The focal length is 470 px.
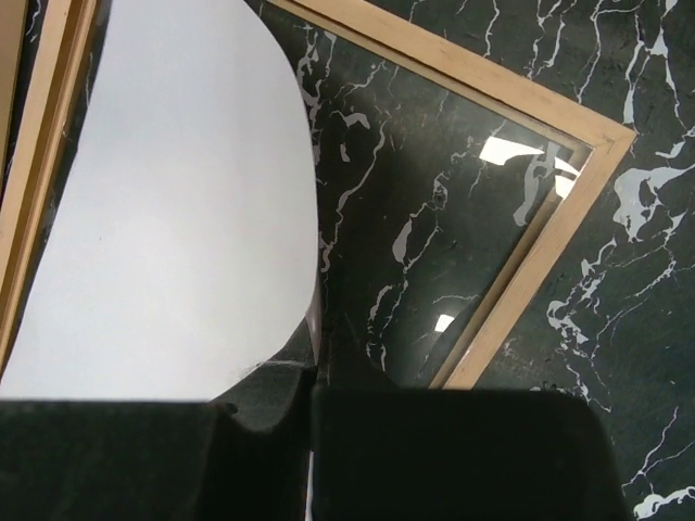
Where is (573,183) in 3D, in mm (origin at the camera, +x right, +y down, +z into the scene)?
(116, -39, 241)

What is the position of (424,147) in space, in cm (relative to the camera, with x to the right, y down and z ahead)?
(4.4, -6.5, 27.2)

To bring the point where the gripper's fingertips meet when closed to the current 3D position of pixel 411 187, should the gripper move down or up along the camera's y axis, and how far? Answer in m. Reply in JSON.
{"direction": "up", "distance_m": 0.062}

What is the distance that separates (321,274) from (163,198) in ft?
0.386

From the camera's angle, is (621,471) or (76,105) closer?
(621,471)

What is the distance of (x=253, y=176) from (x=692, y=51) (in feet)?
0.802

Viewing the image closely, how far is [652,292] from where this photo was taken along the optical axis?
0.860ft

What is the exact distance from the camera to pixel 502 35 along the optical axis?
9.87 inches

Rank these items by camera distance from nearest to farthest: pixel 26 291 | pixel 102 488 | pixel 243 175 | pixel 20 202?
pixel 102 488 < pixel 243 175 < pixel 20 202 < pixel 26 291

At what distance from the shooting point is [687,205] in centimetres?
24.9

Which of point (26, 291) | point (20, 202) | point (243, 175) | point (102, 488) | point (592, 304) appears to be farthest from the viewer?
point (26, 291)

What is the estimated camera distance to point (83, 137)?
317 mm

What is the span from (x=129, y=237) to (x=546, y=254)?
0.879 feet

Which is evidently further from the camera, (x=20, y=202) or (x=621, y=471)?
(x=20, y=202)

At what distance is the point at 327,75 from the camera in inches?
10.84

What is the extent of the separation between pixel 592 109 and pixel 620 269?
0.296 ft

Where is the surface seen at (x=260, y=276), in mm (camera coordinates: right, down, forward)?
(-57, 10, 307)

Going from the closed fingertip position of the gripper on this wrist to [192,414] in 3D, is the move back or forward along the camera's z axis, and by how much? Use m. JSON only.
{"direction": "back", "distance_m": 0.116}

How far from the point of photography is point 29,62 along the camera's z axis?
1.028 feet

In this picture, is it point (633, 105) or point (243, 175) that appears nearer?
point (633, 105)

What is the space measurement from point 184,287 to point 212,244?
0.039 metres

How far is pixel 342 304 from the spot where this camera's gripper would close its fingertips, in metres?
0.157

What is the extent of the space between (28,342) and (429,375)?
0.309 meters

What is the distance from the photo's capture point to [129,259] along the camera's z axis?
1.080 ft

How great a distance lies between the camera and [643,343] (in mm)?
269

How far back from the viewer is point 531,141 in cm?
25.8

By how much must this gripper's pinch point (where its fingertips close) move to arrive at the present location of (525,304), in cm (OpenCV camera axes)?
(10.6, 0.5, 11.1)
